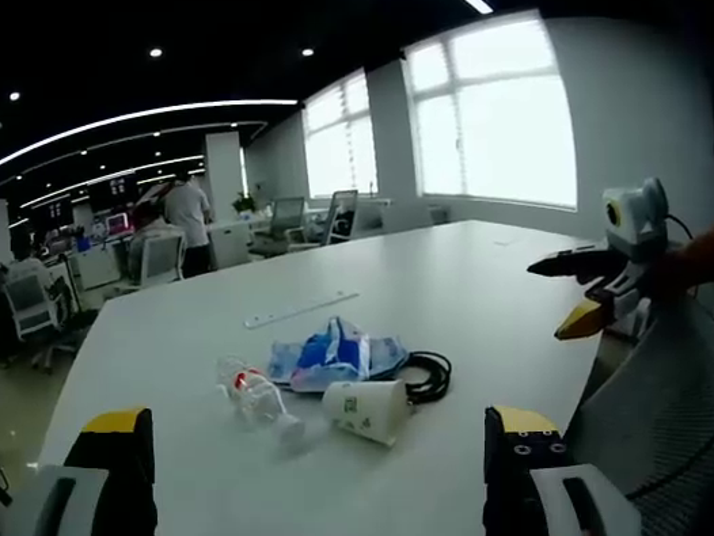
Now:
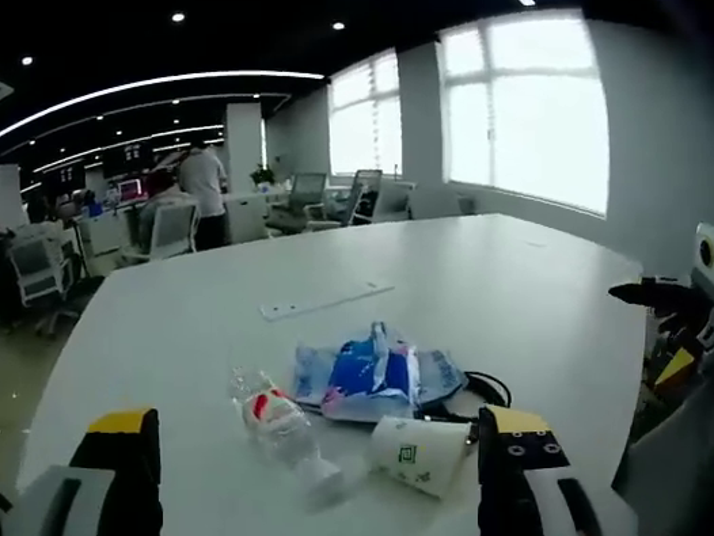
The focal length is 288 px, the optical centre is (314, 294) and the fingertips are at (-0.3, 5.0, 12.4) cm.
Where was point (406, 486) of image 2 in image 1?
[358, 436]
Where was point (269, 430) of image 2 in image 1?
[248, 397]
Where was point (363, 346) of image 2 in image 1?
[324, 337]
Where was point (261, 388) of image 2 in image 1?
[241, 370]
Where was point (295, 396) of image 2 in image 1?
[269, 377]
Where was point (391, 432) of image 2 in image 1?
[338, 390]
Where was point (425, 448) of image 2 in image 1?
[364, 399]
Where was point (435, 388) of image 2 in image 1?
[383, 364]
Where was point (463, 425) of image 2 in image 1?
[396, 381]
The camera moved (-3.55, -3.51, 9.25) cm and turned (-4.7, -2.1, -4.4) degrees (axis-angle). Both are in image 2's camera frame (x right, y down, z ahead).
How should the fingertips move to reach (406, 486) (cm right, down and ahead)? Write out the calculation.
Match in image 1: (358, 436)
Lens distortion: too large to triangulate
Depth by eye: about 21.5 cm
Right of the camera: about 8.6 cm
Down from the camera: about 18.0 cm
Offset = (right, down, depth) - fingertips = (8.6, 18.0, 21.5) - (-0.3, 5.0, 12.4) = (8.9, 13.0, 9.1) cm
Between the fingers? no
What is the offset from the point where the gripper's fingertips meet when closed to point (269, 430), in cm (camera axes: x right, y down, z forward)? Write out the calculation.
Match in image 1: (248, 397)
Lens distortion: too large to triangulate
Depth by eye: about 23.6 cm
Right of the camera: about -4.1 cm
Down from the camera: about 12.3 cm
Offset = (right, down, depth) - fingertips = (-4.1, 12.3, 23.6) - (-0.3, 5.0, 12.4) = (-3.8, 7.3, 11.2) cm
Between the fingers? no
